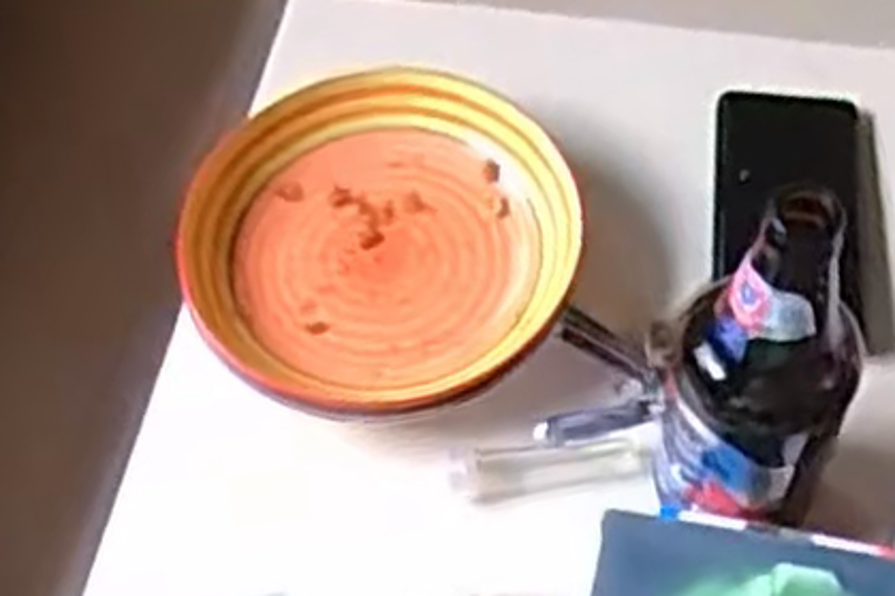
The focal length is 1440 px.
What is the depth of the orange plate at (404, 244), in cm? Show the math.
Edges: (174, 244), (583, 244)
True span ≈ 21.2 cm
Span in the image = 583 − 174 = 409 px
Depth = focal length × true span ÷ span in the image = 1440 × 21.2 ÷ 409 = 74.6 cm
